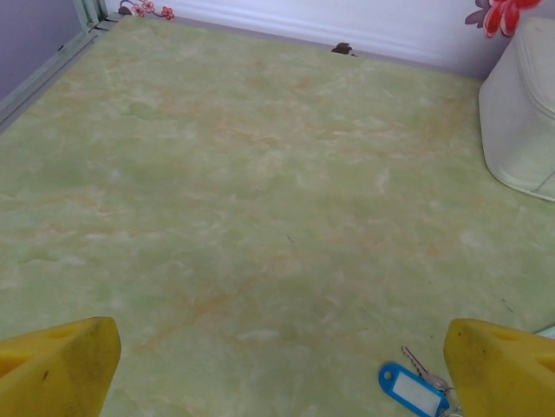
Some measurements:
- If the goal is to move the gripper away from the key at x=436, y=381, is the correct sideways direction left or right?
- left
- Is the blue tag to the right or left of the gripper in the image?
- right
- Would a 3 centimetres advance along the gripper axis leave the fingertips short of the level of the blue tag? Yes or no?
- yes
